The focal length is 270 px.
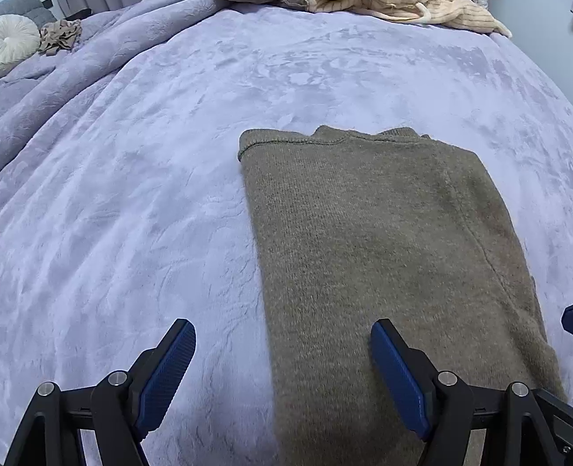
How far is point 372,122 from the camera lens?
295 millimetres

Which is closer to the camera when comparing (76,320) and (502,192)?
(76,320)

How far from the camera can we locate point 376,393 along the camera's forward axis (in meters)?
0.12

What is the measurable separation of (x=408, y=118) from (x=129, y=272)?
347 millimetres

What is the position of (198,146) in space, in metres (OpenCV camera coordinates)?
(-0.094, -0.094, 0.276)

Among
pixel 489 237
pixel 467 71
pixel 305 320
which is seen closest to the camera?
pixel 305 320

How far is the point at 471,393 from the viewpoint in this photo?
0.06 metres

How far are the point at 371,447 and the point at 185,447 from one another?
0.12 meters

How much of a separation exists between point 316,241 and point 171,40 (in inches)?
21.59

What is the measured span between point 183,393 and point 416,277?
6.85 inches

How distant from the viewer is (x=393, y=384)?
92 millimetres

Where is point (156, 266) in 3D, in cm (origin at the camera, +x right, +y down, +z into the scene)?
(-10.7, 2.6, 20.8)

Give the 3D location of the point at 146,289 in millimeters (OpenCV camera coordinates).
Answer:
(-112, 44, 198)

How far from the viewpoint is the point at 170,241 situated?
219 mm

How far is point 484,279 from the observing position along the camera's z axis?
154 millimetres

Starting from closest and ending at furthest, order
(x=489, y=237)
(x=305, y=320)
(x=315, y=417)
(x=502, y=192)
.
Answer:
(x=315, y=417)
(x=305, y=320)
(x=489, y=237)
(x=502, y=192)

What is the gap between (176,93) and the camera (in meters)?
0.33

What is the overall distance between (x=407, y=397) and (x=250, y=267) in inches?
5.86

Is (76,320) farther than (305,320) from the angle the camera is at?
Yes

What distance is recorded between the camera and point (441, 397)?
6.7cm

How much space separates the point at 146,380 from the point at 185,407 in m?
0.11

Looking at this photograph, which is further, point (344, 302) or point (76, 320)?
point (76, 320)

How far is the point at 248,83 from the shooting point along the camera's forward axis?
32.1cm
